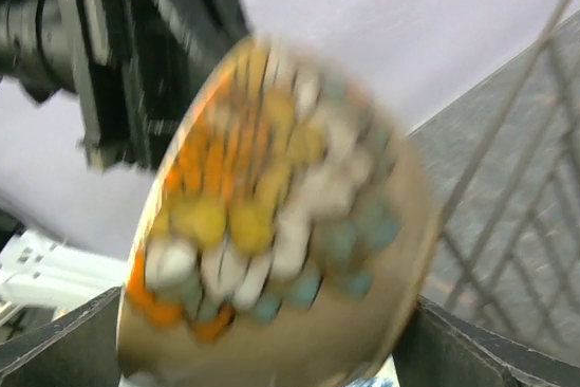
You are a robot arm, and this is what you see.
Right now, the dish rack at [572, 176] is 432 mm from the gripper tips.
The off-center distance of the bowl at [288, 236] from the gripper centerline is 7 mm to the right.
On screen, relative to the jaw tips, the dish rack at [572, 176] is higher.
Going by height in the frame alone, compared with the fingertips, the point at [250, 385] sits lower.
